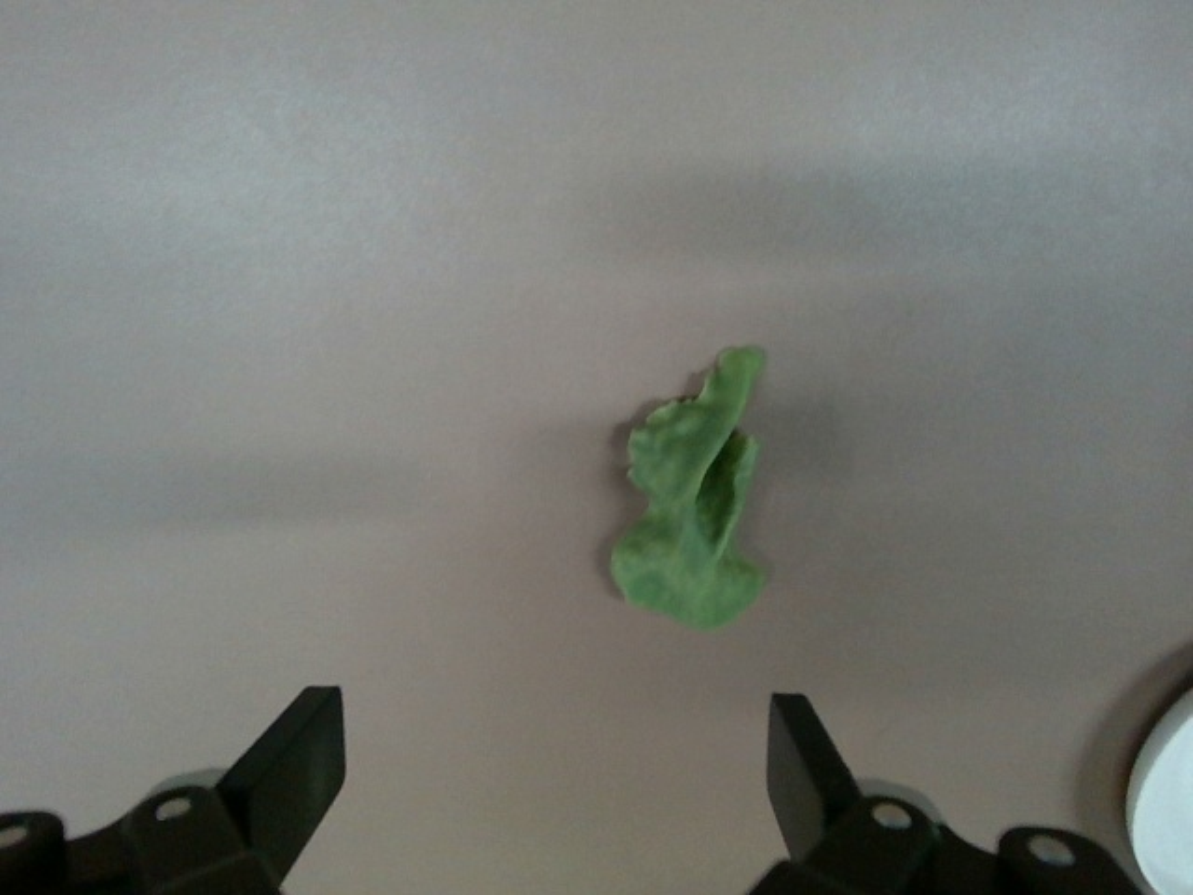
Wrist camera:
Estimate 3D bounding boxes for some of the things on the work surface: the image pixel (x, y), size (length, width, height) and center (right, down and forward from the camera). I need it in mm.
green lettuce leaf: [694, 468], [120, 65, 40], [42, 20, 313] mm

